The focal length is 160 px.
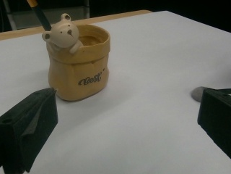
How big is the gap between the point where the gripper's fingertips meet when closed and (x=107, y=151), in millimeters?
79

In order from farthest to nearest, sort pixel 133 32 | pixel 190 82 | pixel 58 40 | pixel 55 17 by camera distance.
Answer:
pixel 55 17, pixel 133 32, pixel 190 82, pixel 58 40

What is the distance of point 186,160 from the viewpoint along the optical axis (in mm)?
163

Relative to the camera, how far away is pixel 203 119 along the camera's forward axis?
87 mm

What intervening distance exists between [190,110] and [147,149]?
0.302 feet

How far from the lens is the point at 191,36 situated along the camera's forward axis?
1.427 feet

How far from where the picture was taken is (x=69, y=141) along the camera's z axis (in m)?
0.167

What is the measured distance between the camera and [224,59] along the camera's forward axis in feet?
1.143

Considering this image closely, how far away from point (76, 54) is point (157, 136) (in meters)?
0.130

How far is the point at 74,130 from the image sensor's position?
17.8 centimetres

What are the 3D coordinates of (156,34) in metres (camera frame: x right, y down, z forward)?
(0.109, -0.138, 0.419)

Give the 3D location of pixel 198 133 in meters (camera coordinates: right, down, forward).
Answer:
(0.101, 0.056, 0.191)

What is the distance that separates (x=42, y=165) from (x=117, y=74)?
16.8 cm

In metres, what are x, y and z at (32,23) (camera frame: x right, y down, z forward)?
(-0.813, -0.616, 1.506)

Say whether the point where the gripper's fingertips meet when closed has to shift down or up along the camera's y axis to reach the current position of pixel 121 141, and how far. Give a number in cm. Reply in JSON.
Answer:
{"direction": "down", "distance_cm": 5.3}

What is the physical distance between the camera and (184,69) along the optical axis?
0.980ft

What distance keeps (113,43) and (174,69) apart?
144 mm

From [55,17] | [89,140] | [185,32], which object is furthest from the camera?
[55,17]

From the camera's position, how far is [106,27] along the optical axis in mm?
428

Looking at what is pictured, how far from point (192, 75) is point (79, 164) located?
241 mm

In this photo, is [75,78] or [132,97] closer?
[75,78]

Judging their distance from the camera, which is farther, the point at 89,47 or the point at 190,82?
the point at 190,82

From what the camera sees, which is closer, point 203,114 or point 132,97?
point 203,114

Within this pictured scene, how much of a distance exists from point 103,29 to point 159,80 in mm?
125

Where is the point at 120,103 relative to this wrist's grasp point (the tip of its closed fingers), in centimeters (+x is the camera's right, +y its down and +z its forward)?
(-0.1, 1.5, 10.3)

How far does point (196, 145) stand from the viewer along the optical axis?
0.582 ft

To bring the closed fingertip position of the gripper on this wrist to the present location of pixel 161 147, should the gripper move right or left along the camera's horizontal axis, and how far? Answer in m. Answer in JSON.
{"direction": "right", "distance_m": 0.042}
